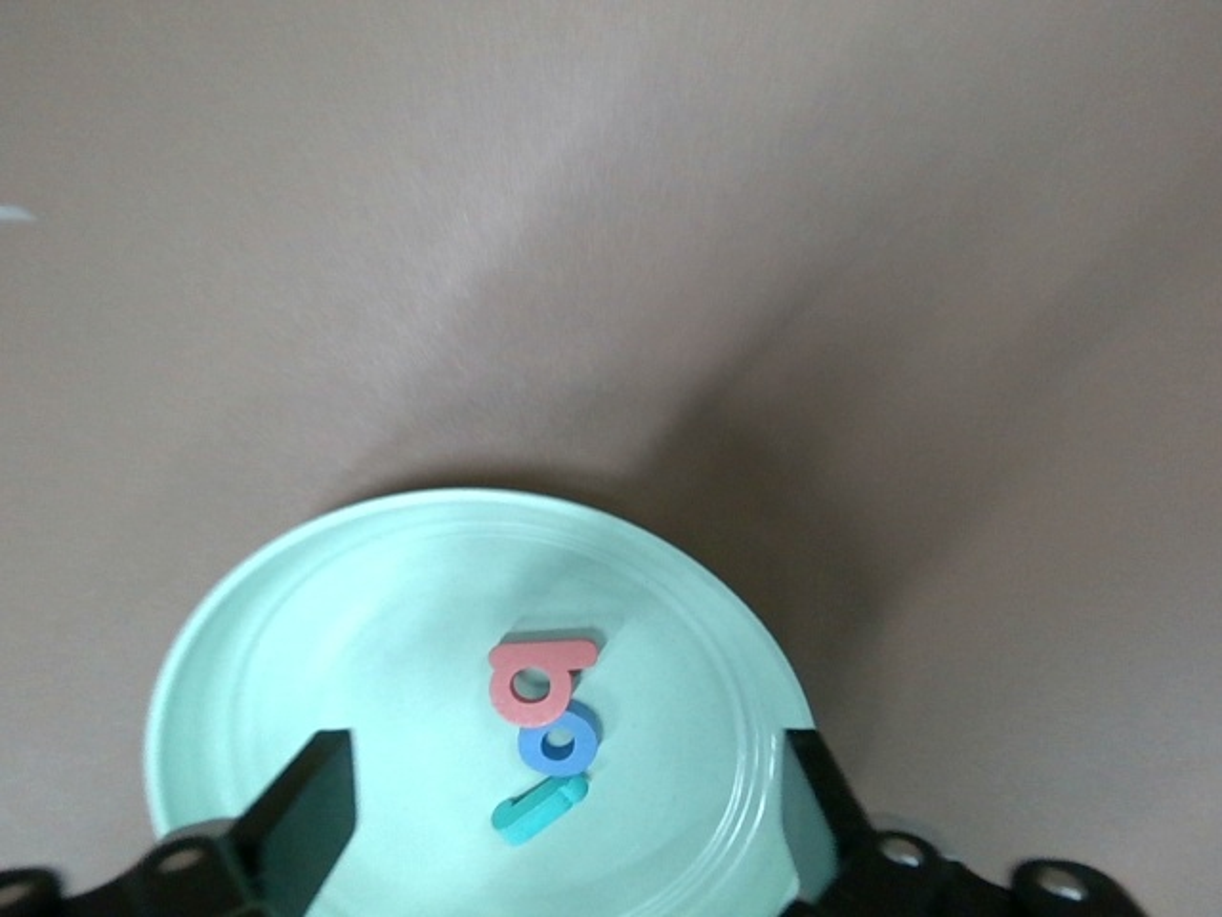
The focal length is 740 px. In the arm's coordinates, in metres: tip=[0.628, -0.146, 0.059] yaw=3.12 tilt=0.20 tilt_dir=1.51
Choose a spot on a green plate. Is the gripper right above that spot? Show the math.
Green plate: pixel (363, 621)
Where the gripper would land: (583, 619)
Error right in the image: about -0.067 m
Error up in the image: about 0.000 m
Image right, in the arm's axes = (cos(yaw), sin(yaw)) = (cos(3.12), sin(3.12)) = (-1.000, 0.022)
Image up, in the arm's axes = (-sin(yaw), cos(yaw)) = (-0.022, -1.000)
Move = error right * image right + error up * image up = -0.067 * (-1.000, 0.022) + 0.000 * (-0.022, -1.000) = (0.067, -0.001) m
Target = tip + move = (0.628, -0.146) + (0.067, -0.001) = (0.695, -0.147) m
Distance to move = sqrt(0.067^2 + (-0.001)^2) = 0.067 m
Lined up (within 0.02 m)? 0.067 >= 0.02, so no
